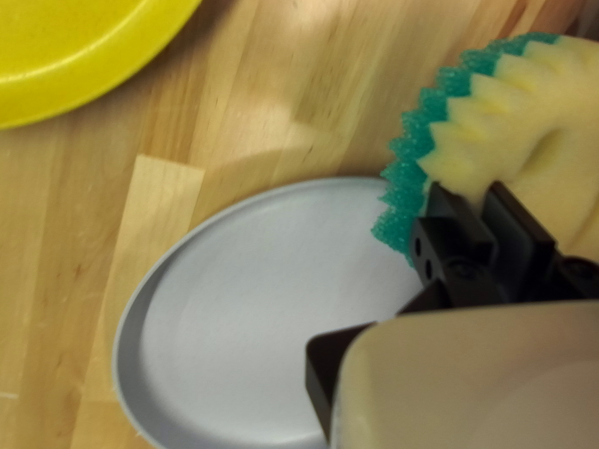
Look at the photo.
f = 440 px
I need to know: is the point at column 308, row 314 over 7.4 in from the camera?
yes
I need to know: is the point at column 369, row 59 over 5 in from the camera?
yes
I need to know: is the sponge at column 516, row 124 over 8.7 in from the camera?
no
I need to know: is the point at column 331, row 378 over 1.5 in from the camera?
yes
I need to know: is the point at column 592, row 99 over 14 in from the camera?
no
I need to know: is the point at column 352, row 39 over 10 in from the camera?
no
